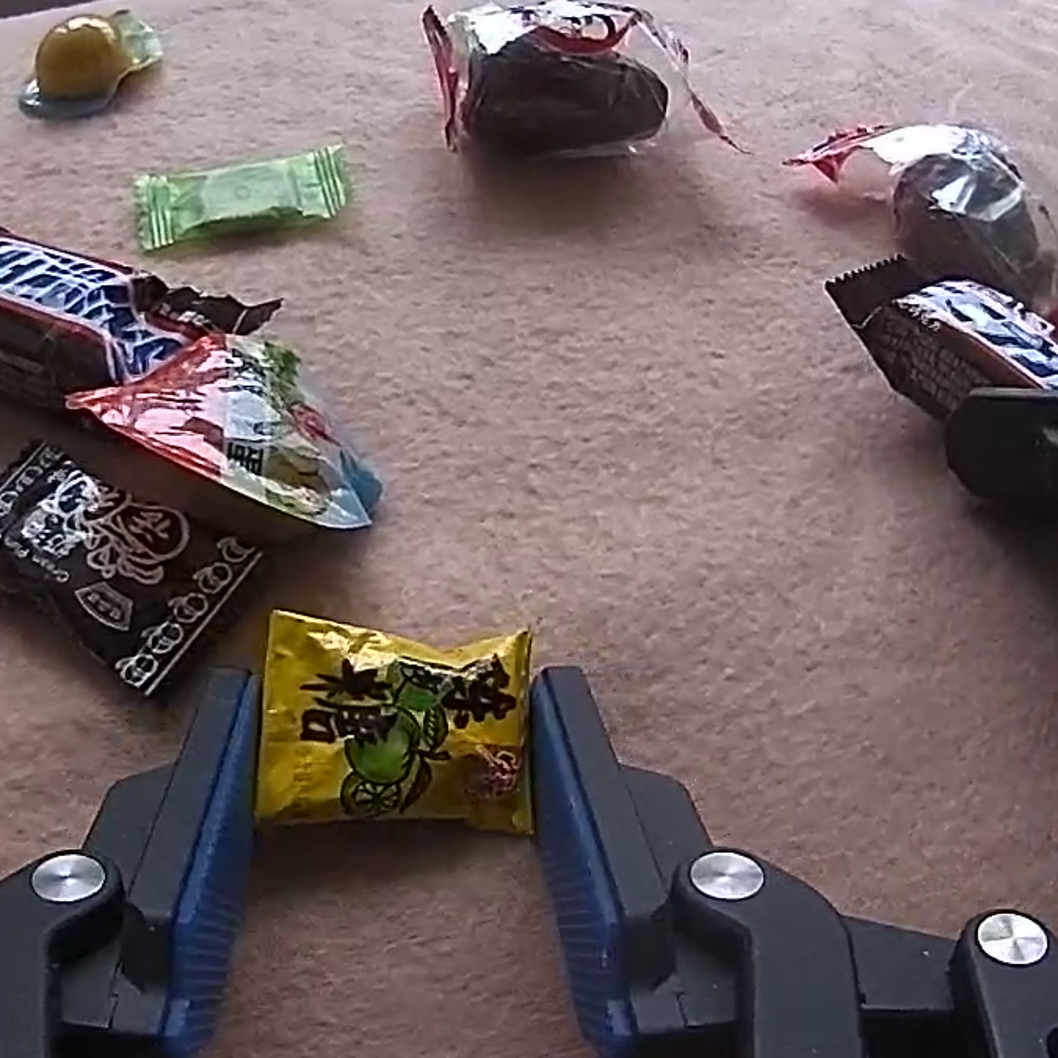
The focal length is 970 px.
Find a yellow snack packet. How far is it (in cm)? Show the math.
Pixel: (376, 724)
Edges: (393, 817), (402, 638)
Apparent span = sqrt((402 - 393)^2 + (817 - 638)^2) = 179 px
Actual span ≈ 2.3 cm
Distance from the camera = focal length * actual span / apparent span = 970 * 2.3 / 179 = 12.5 cm
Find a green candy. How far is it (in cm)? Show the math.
Pixel: (289, 187)
Edges: (136, 215), (350, 180)
Apparent span = sqrt((350 - 136)^2 + (215 - 180)^2) = 217 px
Actual span ≈ 4.7 cm
Distance from the camera = focal length * actual span / apparent span = 970 * 4.7 / 217 = 21.0 cm
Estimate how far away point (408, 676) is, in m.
0.118
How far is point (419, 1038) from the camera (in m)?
0.097
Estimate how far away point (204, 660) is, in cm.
13.1
